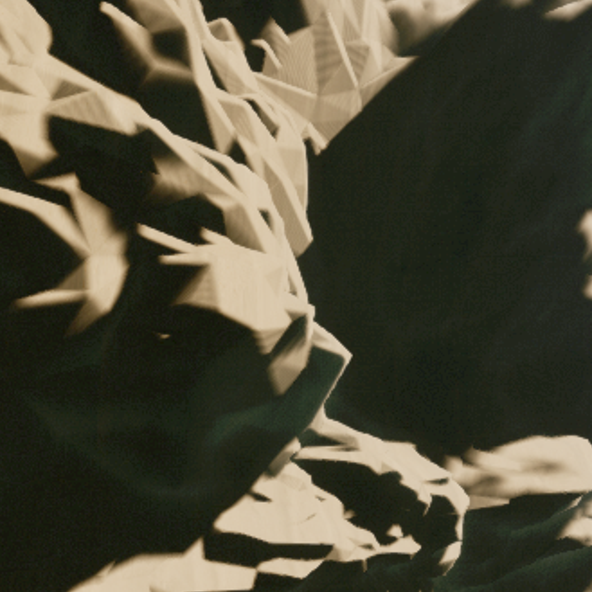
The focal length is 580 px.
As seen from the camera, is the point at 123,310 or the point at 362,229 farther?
the point at 362,229

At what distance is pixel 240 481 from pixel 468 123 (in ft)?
55.6

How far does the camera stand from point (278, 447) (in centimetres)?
1408

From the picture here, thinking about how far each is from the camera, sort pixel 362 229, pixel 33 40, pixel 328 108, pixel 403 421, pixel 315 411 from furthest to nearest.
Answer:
pixel 403 421 → pixel 362 229 → pixel 328 108 → pixel 315 411 → pixel 33 40

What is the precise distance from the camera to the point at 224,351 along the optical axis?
9493 millimetres

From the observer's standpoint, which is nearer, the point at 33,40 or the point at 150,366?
the point at 150,366

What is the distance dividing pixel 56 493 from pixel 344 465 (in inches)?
360

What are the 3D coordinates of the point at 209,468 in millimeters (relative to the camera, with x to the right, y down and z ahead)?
(-1803, 3699, 11953)

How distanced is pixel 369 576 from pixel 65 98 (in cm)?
1509

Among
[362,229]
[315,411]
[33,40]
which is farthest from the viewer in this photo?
[362,229]

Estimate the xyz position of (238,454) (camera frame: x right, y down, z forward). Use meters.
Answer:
(-1.31, 3.73, 13.14)

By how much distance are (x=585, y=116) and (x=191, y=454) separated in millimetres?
22319

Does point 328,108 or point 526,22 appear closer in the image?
point 328,108

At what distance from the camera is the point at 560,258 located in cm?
2507

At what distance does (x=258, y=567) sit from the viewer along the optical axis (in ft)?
41.4

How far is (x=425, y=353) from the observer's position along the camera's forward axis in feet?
82.4

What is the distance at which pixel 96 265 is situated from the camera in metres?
9.38

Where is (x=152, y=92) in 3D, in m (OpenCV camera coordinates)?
(-3.06, -4.29, 13.07)

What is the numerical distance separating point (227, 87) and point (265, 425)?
29.0ft

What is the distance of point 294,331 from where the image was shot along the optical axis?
1114cm

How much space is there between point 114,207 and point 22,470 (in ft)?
14.7

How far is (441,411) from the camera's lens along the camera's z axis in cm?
2373

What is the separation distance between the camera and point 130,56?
41.2ft
